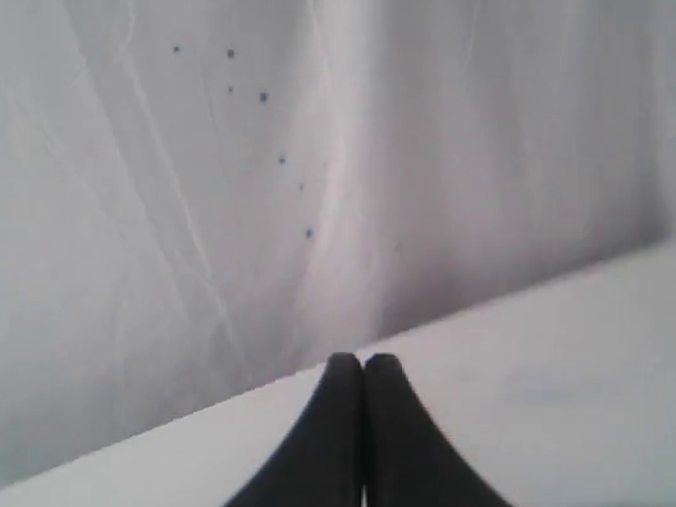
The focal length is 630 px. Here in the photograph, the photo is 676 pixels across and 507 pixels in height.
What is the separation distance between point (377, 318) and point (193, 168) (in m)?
0.323

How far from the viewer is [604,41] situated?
75.2 cm

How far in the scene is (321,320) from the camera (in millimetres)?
848

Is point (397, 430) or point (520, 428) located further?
point (520, 428)

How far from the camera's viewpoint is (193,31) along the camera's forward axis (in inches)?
25.94

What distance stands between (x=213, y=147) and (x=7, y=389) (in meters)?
0.373

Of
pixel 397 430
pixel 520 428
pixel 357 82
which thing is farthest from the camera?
pixel 357 82

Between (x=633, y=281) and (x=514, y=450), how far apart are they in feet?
1.168

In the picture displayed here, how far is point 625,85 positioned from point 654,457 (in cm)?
47.4

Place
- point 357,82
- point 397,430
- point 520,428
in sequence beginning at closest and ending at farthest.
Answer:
point 397,430 → point 520,428 → point 357,82

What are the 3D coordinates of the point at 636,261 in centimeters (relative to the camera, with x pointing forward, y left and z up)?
(85.4, -40.7, -1.1)

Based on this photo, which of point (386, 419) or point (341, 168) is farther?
point (341, 168)

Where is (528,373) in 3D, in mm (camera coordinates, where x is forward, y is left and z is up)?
(673, -203, -127)

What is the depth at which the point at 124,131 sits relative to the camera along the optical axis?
0.680 meters

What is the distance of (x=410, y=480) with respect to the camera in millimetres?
76

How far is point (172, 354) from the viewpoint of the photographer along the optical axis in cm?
80.5

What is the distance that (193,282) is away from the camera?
77.2 centimetres

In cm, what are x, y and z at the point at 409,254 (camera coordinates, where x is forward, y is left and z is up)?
(83.1, -9.4, -0.1)

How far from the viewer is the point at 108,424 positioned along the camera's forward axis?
2.679ft

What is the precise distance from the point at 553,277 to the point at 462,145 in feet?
0.851

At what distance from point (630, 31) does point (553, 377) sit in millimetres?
429

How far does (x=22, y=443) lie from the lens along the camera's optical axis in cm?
79.1
